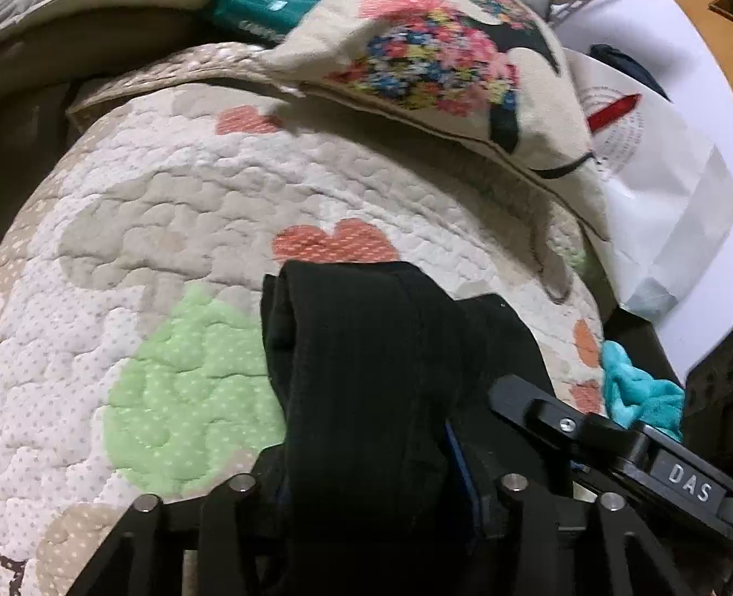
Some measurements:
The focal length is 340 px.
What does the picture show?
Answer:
It shows a gripper at a piece of folded black fabric over a patterned quilted cover, with a cushion and other items nearby.
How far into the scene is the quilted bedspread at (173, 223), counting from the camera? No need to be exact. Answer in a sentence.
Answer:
The camera is separated from the quilted bedspread at (173, 223) by 15 centimetres.
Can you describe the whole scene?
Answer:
A gripper is at the bottom of the view, with folded black fabric between its jaws, above a quilted cover with colourful patches. A cushion with a flower design lies at the top, near some white material. A bright teal cloth is on the right.
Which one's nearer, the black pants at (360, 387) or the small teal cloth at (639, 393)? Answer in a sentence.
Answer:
Of the black pants at (360, 387) and the small teal cloth at (639, 393), nearest the camera position is the black pants.
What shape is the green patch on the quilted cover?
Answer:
It is a rounded, blob-like shape.
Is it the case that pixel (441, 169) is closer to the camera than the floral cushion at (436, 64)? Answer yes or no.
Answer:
no
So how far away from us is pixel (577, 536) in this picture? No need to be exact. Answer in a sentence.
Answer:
From the lens, pixel (577, 536) is about 5 centimetres away.
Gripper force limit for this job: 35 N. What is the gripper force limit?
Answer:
The gripper force limit is 35 N.
